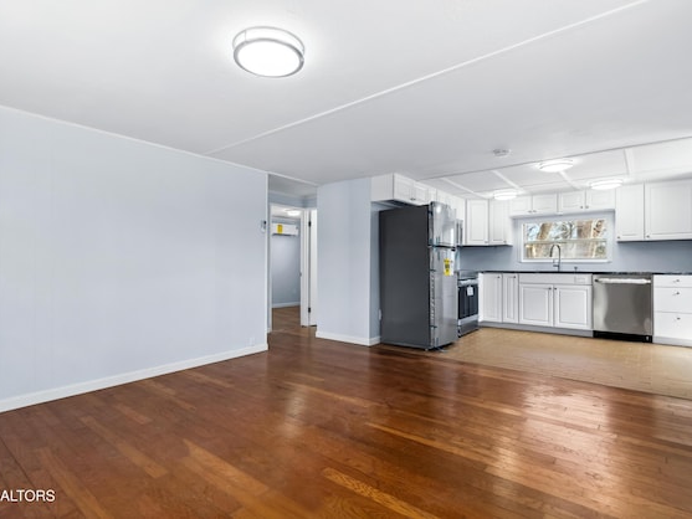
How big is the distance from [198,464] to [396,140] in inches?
122

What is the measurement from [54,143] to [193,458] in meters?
2.83

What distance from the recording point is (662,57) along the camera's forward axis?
2192mm

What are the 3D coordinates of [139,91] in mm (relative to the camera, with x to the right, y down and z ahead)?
(-1455, -1187, 2618)

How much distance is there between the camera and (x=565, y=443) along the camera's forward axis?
7.68 ft

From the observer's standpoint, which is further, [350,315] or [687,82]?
[350,315]

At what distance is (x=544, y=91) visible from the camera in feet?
8.55

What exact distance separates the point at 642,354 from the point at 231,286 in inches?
204

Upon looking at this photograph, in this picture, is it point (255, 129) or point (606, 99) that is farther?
point (255, 129)

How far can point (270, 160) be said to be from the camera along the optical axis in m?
4.39

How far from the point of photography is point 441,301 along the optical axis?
4.97 m

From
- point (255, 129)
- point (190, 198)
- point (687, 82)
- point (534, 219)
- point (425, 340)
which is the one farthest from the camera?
point (534, 219)

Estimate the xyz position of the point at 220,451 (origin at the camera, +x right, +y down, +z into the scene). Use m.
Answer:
(-0.76, 1.16, 2.24)

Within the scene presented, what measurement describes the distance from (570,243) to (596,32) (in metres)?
5.45

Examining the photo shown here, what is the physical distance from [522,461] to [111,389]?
11.0 ft

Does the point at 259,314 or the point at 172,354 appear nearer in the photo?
the point at 172,354

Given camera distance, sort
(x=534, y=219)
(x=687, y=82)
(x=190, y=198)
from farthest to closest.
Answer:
1. (x=534, y=219)
2. (x=190, y=198)
3. (x=687, y=82)

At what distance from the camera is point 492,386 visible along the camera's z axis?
344cm

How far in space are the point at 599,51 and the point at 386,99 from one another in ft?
4.25

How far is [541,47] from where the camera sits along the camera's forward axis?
6.82 feet

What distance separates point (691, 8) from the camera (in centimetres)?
177

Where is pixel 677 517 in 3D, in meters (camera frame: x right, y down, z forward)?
(1.47, 1.14, 1.65)

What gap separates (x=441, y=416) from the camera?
277 cm
